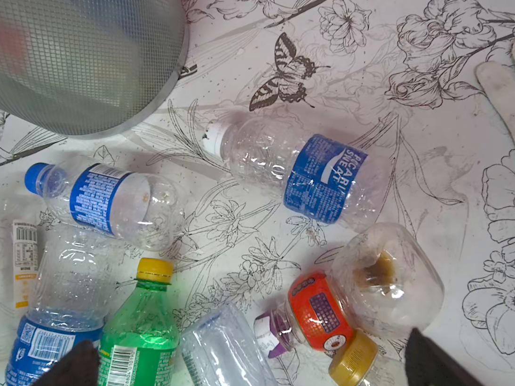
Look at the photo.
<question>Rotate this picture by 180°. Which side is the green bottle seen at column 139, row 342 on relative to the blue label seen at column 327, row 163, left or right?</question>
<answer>right</answer>
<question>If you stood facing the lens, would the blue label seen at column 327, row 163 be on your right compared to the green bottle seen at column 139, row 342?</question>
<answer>no</answer>
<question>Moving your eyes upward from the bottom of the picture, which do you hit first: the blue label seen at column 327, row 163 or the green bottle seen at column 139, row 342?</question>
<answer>the green bottle</answer>
